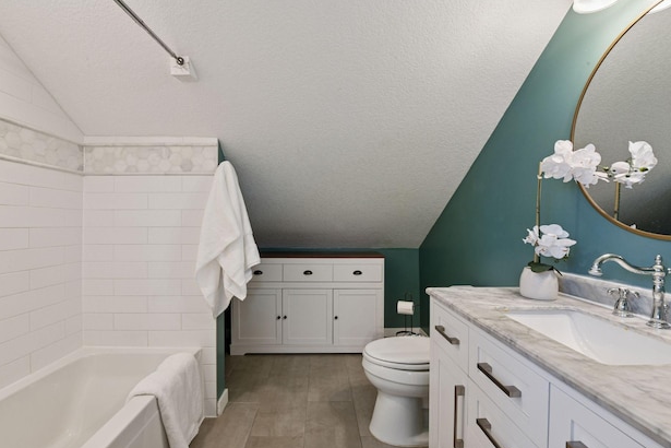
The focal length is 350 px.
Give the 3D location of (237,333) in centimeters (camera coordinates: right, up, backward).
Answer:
(-87, -97, -308)

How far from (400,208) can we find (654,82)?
1.85 m

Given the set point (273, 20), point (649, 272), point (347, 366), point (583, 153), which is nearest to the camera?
point (649, 272)

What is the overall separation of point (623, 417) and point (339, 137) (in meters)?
1.86

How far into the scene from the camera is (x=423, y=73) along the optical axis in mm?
1738

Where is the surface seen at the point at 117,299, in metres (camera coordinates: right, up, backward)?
(-1.35, -0.47, -2.15)

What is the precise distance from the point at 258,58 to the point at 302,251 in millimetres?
2081

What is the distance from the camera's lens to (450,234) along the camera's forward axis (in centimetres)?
270

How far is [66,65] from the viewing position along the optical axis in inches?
68.1

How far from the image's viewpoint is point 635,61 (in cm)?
115

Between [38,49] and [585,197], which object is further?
[38,49]

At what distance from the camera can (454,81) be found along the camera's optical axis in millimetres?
1771

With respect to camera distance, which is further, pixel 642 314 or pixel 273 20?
pixel 273 20

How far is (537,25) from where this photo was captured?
153cm

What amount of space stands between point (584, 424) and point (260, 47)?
1756mm

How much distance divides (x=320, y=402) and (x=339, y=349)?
0.83 meters

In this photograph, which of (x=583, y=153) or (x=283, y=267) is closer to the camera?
(x=583, y=153)

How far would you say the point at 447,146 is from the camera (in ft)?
7.19

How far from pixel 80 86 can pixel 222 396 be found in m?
1.95

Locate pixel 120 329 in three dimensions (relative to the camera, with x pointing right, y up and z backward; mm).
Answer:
(-1326, -650, -2149)

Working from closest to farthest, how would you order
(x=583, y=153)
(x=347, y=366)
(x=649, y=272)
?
1. (x=649, y=272)
2. (x=583, y=153)
3. (x=347, y=366)

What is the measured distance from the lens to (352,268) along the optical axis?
309 cm

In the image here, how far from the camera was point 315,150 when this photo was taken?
224 cm
